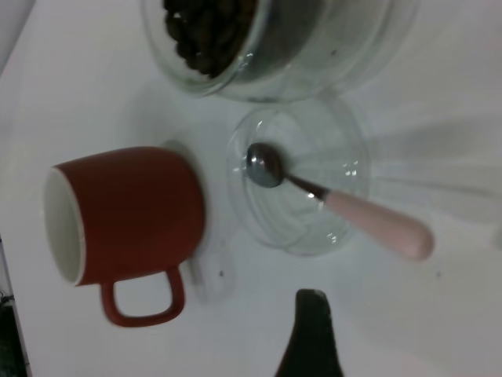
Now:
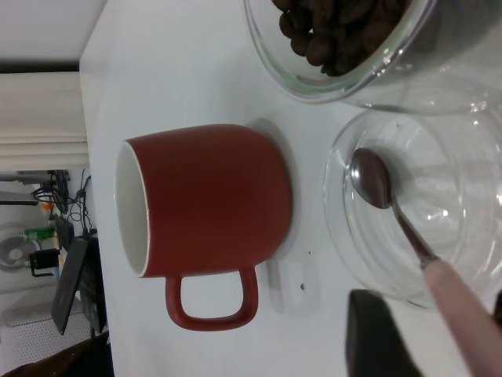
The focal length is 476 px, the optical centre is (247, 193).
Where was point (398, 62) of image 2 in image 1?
[252, 59]
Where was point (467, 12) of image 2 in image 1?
[291, 27]
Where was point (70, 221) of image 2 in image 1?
out of view
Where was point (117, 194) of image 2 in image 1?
[45, 217]
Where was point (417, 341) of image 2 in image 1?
[312, 288]
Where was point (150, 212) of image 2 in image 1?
[81, 219]
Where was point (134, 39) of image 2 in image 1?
[42, 89]
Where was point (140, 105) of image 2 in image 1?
[54, 149]
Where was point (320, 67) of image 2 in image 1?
[206, 74]
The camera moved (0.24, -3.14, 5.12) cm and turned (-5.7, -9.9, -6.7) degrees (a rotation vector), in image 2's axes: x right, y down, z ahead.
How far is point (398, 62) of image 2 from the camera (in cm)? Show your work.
Same point in image 1: (252, 59)
Lens distortion: small
With the camera's turn undone = (252, 59) rotated by (5.7, 9.9, 6.7) degrees = (356, 9)
Disparity in y = 9 - 62 = -53 px
Pixels from centre = 9 - 193 = -184 px
Depth = (focal length * move down - pixels from centre * move ahead) / disparity = (476 * (-3.14) - (-184) * 5.12) / (-53) = (-1494.64 - (-942.08)) / (-53) = -552.56 / (-53) = 10.4 cm
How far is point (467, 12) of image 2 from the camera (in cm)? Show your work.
Same point in image 1: (291, 27)
Lens distortion: small
With the camera's turn undone = (291, 27) rotated by (5.7, 9.9, 6.7) degrees = (404, -24)
Disparity in x = 404 - 467 = -63 px
Pixels from centre = 404 - 247 = 157 px
Depth = (focal length * move right - pixels from centre * move ahead) / disparity = (476 * 0.24 - 157 * 5.12) / (-63) = (114.24 - 803.84) / (-63) = -689.6 / (-63) = 10.9 cm
